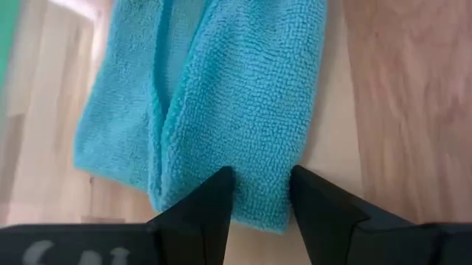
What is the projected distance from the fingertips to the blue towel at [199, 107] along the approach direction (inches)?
About 0.4 in.
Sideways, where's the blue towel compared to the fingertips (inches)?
Left by 1.1 in.
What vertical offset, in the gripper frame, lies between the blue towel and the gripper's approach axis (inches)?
Up by 1.2 in.
